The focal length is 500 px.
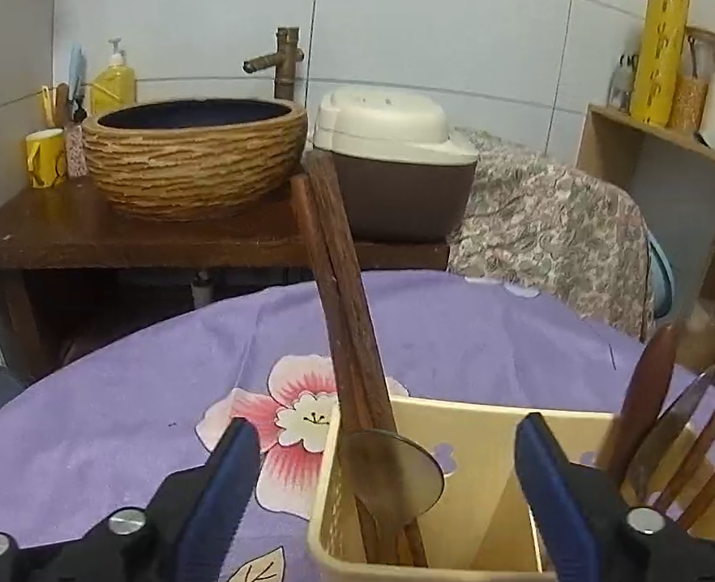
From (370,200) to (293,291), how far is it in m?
0.22

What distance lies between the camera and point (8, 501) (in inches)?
10.06

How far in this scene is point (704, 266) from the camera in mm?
919

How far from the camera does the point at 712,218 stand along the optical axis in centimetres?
90.5

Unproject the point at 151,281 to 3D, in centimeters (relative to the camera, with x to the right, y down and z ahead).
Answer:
(-46.7, -2.3, 106.2)

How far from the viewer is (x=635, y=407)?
152mm

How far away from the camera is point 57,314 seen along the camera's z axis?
30.91 inches

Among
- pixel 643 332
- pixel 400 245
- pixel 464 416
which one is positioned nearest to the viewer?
pixel 464 416

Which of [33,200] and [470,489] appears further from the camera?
[33,200]

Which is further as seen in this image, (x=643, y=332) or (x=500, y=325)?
(x=643, y=332)

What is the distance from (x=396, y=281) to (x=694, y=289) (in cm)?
86.1

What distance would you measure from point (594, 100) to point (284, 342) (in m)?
1.06

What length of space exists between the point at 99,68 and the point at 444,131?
78.2 cm

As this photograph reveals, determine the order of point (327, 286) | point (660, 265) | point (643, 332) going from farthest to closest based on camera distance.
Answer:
point (660, 265) → point (643, 332) → point (327, 286)

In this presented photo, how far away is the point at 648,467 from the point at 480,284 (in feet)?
1.31

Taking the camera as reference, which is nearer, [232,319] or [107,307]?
[232,319]

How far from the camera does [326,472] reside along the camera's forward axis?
5.53 inches

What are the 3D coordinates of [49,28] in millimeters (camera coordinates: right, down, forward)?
(-680, -568, 819)

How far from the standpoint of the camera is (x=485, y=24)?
0.98m

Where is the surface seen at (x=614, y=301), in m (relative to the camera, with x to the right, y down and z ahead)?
(0.443, 0.018, 0.781)

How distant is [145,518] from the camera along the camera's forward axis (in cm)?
7.3

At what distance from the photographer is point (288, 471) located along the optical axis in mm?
321

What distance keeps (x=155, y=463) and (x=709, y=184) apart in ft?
3.82
